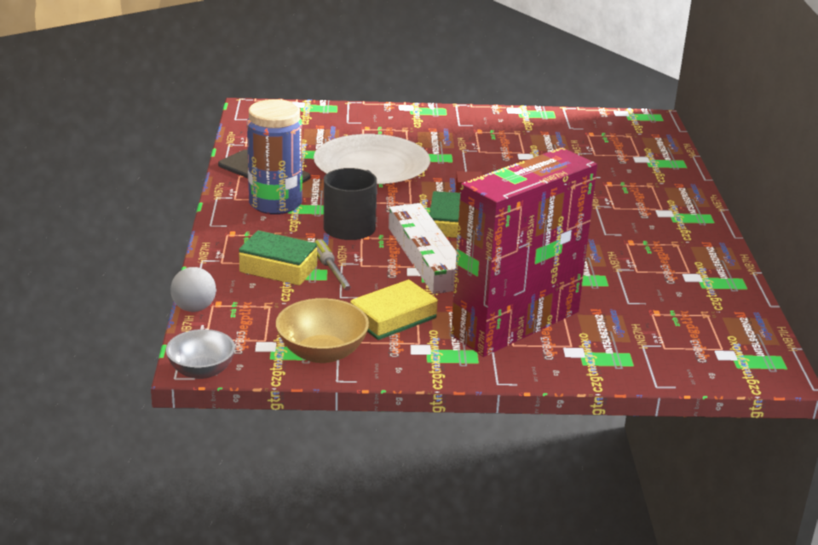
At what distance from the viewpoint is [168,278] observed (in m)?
3.07

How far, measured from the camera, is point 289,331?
154.9 centimetres

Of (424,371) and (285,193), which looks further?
(285,193)

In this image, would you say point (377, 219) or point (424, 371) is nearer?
point (424, 371)

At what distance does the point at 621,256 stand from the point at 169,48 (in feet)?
9.74

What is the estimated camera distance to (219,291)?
165.9 cm

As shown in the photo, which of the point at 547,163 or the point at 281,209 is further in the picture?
the point at 281,209

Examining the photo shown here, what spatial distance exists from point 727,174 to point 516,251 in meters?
0.57

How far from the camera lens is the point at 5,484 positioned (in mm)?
2395

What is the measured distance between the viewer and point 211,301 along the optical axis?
160.2 centimetres

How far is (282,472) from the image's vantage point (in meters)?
2.46

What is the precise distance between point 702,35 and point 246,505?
3.868 feet

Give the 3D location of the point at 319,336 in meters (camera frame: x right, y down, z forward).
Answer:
(-0.110, 0.080, 1.567)

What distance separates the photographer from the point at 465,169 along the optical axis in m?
2.01

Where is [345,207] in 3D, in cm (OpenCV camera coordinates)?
(-8.9, -9.1, 176.7)

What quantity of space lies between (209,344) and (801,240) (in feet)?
2.48

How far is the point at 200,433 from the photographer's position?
2551 millimetres
